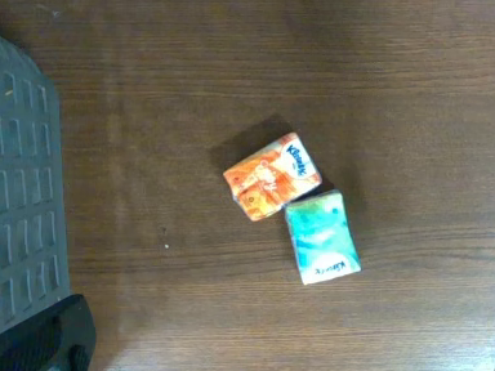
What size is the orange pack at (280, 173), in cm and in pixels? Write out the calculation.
Real span ≈ 7.5 cm
Endpoints: (236, 200), (308, 157)
Span in the image = √((308 - 236)² + (200 - 157)²) = 84 px
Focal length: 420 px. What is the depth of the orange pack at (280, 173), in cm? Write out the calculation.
Depth = focal length × real span / span in the image = 420 × 7.5 / 84 = 37.5 cm
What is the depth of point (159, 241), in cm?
39.6
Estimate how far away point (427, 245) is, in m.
0.407
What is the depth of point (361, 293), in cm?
40.6
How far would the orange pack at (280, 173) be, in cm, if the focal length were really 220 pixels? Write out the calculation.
Depth = focal length × real span / span in the image = 220 × 7.5 / 84 = 19.6 cm
